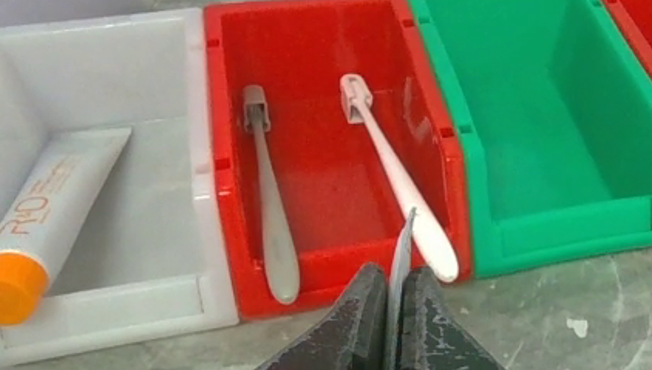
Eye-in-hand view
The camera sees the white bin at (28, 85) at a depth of 0.419 m.
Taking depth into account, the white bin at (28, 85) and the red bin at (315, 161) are 0.172 m apart.
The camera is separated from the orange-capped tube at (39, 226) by 0.336 m.
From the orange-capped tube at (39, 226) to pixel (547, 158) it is 0.292 m.
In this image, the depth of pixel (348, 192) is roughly 0.411 m.
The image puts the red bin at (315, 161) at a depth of 0.427 m.
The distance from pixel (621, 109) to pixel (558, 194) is 0.065 m.
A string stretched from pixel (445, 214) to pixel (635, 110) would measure 0.128 m.
